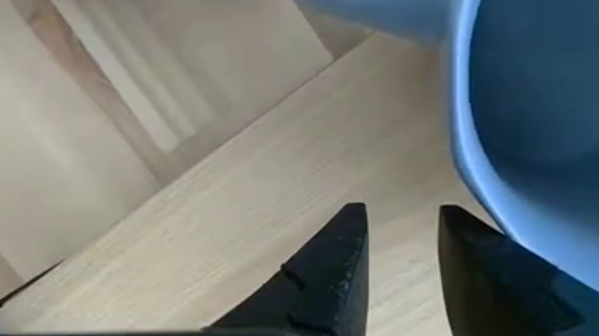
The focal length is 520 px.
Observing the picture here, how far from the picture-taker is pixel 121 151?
0.249 m

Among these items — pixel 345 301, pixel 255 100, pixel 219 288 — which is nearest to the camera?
pixel 345 301

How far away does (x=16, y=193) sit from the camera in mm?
261

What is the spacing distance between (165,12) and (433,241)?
15.0cm

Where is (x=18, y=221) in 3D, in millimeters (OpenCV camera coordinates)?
(-130, 24, 264)

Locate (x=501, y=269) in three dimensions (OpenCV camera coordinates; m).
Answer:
(0.030, 0.015, 0.075)

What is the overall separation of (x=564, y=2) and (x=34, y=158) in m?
0.233

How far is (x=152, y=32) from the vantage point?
0.236 metres

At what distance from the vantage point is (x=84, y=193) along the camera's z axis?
0.256 meters

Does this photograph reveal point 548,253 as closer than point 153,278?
Yes

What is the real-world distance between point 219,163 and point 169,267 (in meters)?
0.045

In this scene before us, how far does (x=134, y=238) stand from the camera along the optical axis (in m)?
0.208

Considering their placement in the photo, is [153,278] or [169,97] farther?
[169,97]

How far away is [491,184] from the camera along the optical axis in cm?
8.5

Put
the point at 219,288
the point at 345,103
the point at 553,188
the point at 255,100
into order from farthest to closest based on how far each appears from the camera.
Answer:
the point at 255,100, the point at 219,288, the point at 345,103, the point at 553,188

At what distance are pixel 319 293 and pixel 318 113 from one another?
4.86 inches

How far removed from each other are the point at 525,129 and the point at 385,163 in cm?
5.0

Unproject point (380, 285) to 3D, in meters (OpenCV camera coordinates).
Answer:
(0.031, 0.044, 0.196)

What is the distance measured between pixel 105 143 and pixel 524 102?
183 millimetres

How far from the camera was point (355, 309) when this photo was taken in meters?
0.075

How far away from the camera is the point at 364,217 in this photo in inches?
3.78

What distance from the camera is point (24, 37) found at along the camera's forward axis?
0.806 feet

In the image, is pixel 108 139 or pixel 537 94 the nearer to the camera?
pixel 537 94
